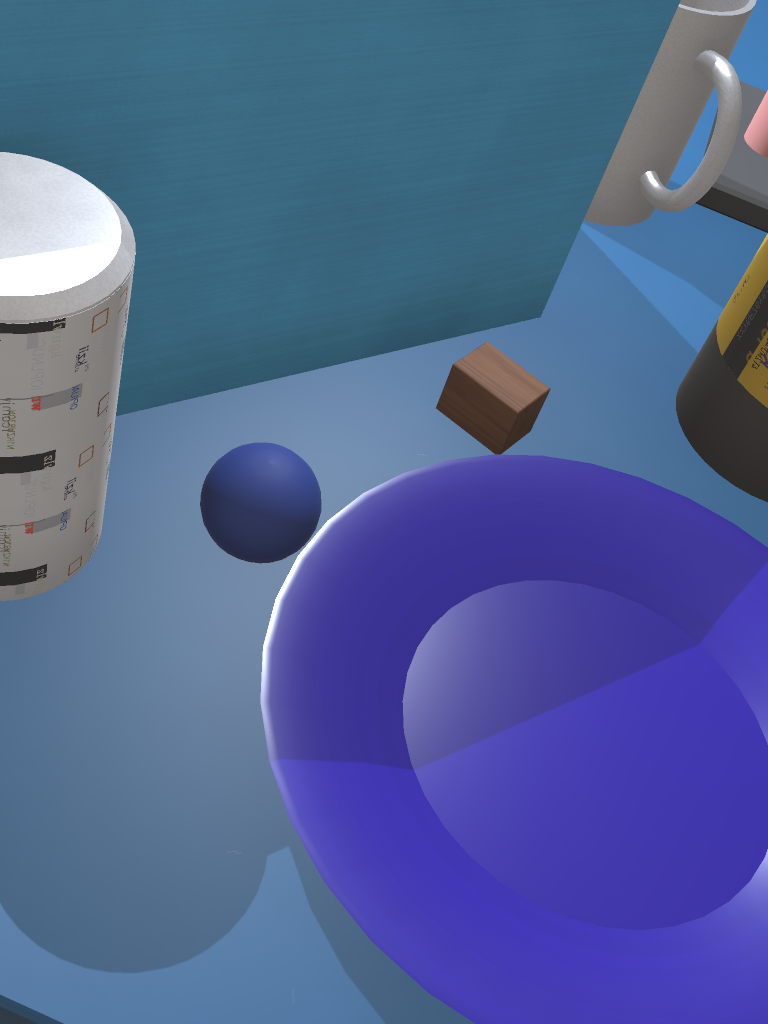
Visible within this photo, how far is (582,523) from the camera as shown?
1.488ft

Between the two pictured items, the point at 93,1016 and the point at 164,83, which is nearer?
the point at 93,1016

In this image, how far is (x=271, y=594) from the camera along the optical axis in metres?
0.413

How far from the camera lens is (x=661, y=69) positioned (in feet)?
1.793

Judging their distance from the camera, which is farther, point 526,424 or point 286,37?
point 526,424

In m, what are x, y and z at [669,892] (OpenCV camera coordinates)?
(0.085, 0.114, 0.372)

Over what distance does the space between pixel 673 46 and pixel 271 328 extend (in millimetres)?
229

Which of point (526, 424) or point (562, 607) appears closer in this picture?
point (562, 607)

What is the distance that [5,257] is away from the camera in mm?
306

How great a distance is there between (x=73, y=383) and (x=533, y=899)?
19.4cm

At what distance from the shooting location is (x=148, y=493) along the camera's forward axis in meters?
0.428

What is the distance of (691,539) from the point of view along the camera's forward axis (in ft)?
1.503

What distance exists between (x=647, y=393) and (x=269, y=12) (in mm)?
247

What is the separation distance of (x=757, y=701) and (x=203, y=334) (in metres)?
0.230

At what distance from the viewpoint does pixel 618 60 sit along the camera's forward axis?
0.446m

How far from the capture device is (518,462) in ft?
1.499

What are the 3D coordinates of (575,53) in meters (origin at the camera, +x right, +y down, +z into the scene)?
(0.066, -0.159, 0.431)
